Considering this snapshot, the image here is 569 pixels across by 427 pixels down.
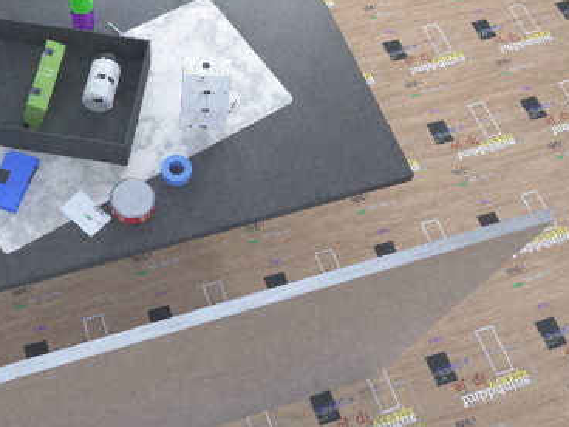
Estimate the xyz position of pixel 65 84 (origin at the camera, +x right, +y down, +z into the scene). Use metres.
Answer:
(-0.458, -0.271, 1.452)

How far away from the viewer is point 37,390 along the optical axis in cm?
99.5

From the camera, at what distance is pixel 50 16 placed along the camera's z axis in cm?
152.6

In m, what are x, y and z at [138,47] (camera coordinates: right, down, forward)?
(-0.306, -0.347, 1.463)

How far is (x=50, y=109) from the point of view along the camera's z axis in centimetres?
142.0

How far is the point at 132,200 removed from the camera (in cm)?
132.6

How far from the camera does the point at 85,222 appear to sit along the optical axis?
1328mm

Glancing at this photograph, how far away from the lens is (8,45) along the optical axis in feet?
4.83

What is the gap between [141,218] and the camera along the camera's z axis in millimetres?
1329

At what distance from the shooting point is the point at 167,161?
1.39 meters

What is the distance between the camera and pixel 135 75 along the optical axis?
1489mm
